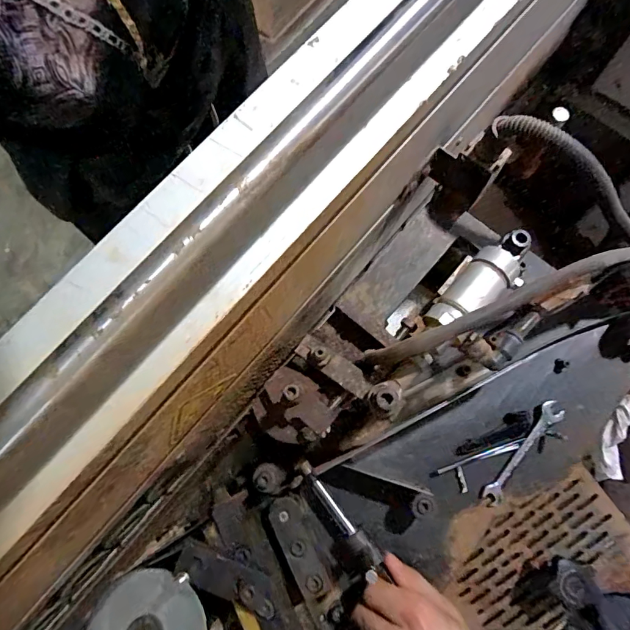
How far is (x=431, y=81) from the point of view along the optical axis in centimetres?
24.9

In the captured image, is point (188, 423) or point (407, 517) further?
point (407, 517)

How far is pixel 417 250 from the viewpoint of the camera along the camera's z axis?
0.372 metres

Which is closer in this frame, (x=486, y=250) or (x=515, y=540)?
(x=486, y=250)

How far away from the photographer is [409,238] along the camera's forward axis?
0.375 meters

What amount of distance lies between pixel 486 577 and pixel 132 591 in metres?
0.355

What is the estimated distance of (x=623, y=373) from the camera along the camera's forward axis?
0.440m

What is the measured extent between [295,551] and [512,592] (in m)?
0.258

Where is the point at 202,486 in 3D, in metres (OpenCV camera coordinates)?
(-0.116, 0.178, 0.447)

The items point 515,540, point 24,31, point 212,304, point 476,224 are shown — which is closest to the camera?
point 212,304

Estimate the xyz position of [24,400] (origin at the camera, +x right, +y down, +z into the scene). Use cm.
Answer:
(-11.2, 3.3, 16.6)

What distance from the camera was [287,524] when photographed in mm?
371

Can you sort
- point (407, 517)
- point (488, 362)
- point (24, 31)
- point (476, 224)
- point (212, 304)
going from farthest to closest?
1. point (407, 517)
2. point (476, 224)
3. point (488, 362)
4. point (24, 31)
5. point (212, 304)

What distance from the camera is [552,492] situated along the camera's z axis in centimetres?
47.7

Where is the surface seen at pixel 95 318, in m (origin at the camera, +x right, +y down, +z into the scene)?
(-0.088, 0.001, 0.172)

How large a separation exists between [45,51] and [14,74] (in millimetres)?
25

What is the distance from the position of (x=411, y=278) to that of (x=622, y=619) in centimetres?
77.9

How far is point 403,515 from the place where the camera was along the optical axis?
0.416m

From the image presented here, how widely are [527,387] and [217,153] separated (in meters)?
0.372

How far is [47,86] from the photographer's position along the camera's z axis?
275 millimetres

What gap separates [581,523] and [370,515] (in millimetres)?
239

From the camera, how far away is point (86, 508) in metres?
0.252

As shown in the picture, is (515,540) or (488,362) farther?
(515,540)
